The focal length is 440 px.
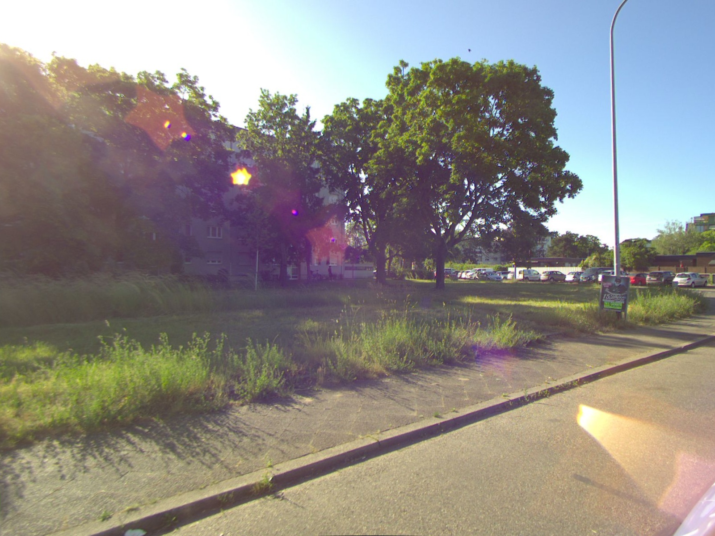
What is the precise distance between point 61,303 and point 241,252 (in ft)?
128

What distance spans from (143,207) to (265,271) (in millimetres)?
24149

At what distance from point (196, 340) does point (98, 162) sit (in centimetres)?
2029

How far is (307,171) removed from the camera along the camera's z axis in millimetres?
41099

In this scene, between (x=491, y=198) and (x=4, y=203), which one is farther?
(x=491, y=198)

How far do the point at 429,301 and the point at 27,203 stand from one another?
60.8 feet

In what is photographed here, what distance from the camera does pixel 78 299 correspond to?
11174 mm

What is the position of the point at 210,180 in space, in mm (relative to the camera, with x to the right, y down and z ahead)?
(-9773, -5619, 29836)

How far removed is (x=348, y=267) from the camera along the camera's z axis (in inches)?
2824

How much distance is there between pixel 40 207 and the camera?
2031cm

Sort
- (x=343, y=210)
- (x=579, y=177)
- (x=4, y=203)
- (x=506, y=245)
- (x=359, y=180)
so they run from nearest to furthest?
(x=4, y=203), (x=579, y=177), (x=506, y=245), (x=343, y=210), (x=359, y=180)

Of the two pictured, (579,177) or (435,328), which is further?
(579,177)

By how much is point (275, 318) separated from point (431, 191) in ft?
54.1

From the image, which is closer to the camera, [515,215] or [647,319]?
[647,319]

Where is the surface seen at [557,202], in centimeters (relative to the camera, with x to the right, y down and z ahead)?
(1057, -334, 2304)

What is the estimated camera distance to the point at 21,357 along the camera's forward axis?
6.53 metres

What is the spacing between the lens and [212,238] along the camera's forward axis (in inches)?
1857

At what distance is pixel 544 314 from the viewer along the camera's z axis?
38.3 ft

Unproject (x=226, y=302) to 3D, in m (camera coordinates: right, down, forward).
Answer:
(-3.93, 0.99, 13.50)

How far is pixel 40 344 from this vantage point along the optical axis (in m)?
7.48

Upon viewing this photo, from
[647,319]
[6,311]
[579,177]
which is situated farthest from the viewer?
[579,177]

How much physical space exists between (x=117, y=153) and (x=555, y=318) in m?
22.7

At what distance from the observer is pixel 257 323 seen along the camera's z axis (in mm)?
9853
